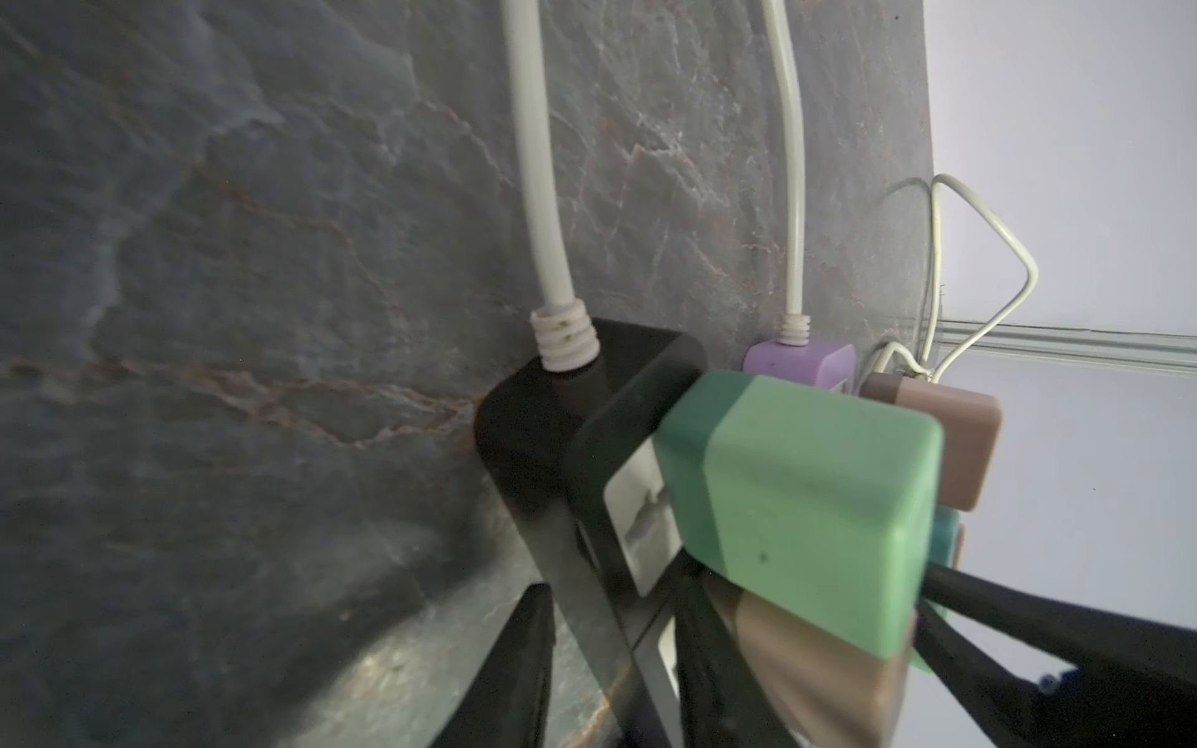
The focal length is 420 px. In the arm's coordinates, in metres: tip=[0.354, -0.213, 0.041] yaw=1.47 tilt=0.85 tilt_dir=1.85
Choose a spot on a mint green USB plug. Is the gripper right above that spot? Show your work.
Mint green USB plug: pixel (800, 474)
Going straight down, the gripper lands at: (603, 610)
Gap right in the picture ≈ 0.009 m
Gap up in the picture ≈ 0.038 m
Picture right, in the arm's axes = (cos(yaw), sin(yaw)) = (cos(1.47), sin(1.47)) = (0.101, 0.995)
Picture up, in the arm's axes = (-sin(yaw), cos(yaw)) = (-0.995, 0.101)
Move = gap right × picture right + gap up × picture up = 0.009 × (0.101, 0.995) + 0.038 × (-0.995, 0.101) = (-0.037, 0.013) m
New position = tip + move = (0.354, -0.213) + (-0.037, 0.013) = (0.317, -0.200) m
Distance to move = √((-0.037)² + 0.013²) = 0.039 m
Lined up (within 0.02 m)? 0.039 ≥ 0.02, so no
